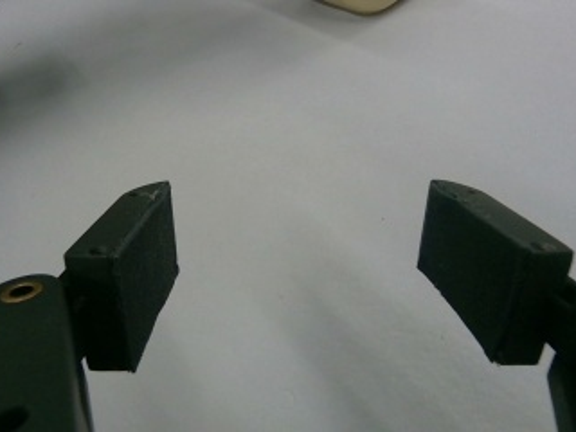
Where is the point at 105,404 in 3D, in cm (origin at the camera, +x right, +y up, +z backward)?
(-7.4, -7.6, -15.5)

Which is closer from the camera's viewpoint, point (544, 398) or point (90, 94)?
point (544, 398)

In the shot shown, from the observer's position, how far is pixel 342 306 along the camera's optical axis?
0.164m

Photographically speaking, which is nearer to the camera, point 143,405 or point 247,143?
point 143,405

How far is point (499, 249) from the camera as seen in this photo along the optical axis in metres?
0.079

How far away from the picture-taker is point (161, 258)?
0.299 ft

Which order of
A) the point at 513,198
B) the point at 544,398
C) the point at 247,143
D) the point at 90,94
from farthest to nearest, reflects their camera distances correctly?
the point at 90,94
the point at 247,143
the point at 513,198
the point at 544,398

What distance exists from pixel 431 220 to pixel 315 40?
221 mm

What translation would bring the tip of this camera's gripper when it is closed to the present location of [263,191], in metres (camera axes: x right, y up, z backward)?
(-0.017, 0.019, -0.095)

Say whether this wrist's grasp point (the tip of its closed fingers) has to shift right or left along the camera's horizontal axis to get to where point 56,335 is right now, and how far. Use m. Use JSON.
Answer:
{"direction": "left", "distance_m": 0.039}

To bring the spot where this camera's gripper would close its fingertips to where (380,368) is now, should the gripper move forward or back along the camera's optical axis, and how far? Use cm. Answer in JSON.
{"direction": "forward", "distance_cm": 3.5}

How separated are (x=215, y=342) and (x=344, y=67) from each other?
192 mm

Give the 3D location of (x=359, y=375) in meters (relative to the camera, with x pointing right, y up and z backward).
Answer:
(0.026, -0.059, -0.147)

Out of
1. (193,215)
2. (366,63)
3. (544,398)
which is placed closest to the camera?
(544,398)

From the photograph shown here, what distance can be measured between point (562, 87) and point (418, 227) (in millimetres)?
123

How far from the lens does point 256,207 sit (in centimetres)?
20.2

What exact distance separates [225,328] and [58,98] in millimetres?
242

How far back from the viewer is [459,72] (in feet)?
0.780

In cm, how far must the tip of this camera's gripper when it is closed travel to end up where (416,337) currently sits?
7.2

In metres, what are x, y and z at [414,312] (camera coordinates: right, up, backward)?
(0.050, -0.038, -0.158)

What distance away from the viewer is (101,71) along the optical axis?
1.007 ft

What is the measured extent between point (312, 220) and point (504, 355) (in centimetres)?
11.9

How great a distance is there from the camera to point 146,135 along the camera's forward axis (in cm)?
25.0

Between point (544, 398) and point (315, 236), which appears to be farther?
point (315, 236)

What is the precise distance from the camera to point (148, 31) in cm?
33.3

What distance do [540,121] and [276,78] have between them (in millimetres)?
156

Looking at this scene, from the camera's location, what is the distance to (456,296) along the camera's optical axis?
0.309ft
